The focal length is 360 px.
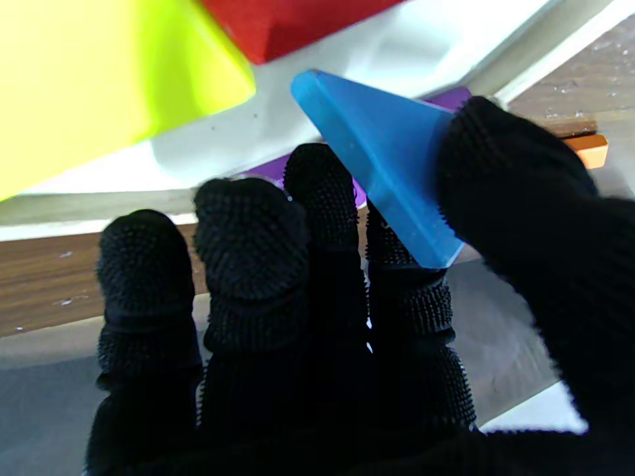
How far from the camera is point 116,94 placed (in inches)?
2.48

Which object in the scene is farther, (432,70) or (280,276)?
(432,70)

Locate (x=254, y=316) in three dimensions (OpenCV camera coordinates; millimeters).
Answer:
(-14, 17, 79)

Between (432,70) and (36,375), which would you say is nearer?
(432,70)

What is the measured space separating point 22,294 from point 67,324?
4.62 inches

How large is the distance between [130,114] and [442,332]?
105 millimetres

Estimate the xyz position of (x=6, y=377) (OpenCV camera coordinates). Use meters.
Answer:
(-0.259, 0.117, 0.288)

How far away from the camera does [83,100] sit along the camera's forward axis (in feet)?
0.204

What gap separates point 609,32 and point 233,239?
134 millimetres

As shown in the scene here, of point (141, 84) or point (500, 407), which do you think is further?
point (500, 407)

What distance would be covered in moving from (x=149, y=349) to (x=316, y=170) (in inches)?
2.60

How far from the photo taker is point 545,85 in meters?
0.138

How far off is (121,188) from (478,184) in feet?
0.339

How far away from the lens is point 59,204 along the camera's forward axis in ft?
0.342

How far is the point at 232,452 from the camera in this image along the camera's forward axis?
0.066 meters

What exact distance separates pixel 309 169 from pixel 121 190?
0.206ft

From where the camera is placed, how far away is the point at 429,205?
89 mm

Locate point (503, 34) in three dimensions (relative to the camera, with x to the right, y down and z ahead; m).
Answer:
(0.050, -0.055, 0.099)

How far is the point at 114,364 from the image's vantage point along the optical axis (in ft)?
0.305

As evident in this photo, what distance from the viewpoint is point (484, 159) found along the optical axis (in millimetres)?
71

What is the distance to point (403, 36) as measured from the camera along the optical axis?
3.51 inches

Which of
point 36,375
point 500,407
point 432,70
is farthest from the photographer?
point 500,407

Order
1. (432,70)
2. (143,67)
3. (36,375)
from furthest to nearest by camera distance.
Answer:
(36,375) > (432,70) > (143,67)
